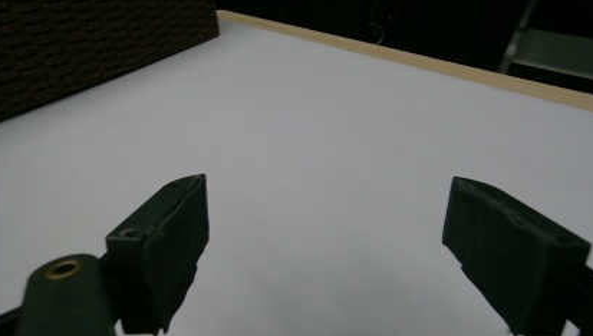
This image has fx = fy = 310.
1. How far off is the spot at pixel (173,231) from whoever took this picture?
About 7.3 centimetres.
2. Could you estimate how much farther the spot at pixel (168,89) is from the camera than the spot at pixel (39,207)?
About 13.7 centimetres.
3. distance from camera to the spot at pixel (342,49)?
About 46.1 centimetres.
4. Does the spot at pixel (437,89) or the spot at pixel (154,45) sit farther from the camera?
The spot at pixel (154,45).
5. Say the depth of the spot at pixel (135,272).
About 6.4 centimetres.
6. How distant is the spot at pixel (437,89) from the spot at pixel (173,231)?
About 36.6 centimetres.
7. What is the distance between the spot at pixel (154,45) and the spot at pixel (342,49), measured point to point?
About 26.7 centimetres.
